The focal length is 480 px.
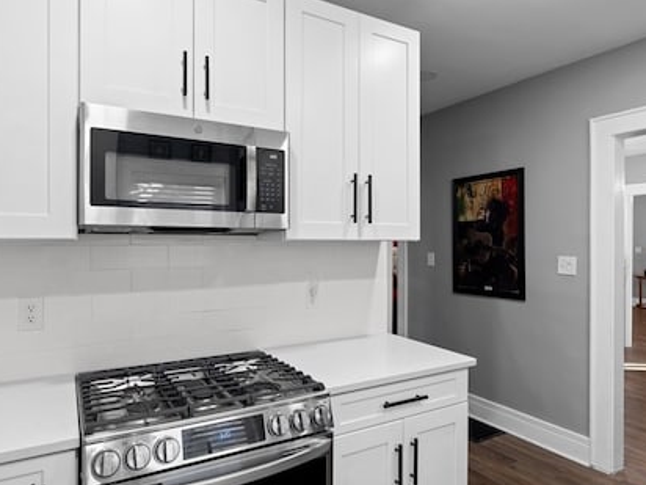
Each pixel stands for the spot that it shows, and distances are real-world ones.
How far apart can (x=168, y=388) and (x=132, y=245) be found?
65 centimetres

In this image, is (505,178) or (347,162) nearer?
(347,162)

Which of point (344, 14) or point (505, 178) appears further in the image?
point (505, 178)

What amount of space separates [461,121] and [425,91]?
477mm

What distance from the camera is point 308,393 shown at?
5.56ft

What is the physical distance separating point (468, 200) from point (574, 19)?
1.63m

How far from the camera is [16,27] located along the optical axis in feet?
4.90

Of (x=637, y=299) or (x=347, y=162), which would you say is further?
(x=637, y=299)

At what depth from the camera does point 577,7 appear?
8.05 ft

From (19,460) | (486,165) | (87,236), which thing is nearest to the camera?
(19,460)

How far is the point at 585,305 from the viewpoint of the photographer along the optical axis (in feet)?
10.2

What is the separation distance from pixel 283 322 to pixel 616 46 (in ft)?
8.57

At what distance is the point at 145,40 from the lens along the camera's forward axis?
1.70m

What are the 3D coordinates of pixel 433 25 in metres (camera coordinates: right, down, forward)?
(0.62, -1.22, 2.69)

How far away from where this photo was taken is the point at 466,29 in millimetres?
2715

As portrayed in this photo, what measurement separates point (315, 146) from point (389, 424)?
120 cm

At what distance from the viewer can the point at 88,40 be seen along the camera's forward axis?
1.61 meters

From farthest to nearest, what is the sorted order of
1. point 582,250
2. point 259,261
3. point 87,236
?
point 582,250
point 259,261
point 87,236

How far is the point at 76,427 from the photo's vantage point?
1.36m

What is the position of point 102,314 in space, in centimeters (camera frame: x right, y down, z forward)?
(-90, 30, 194)

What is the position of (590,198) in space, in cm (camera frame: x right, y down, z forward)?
(171, -28, 308)

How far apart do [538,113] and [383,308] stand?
1910 mm

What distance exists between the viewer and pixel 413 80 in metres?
2.37
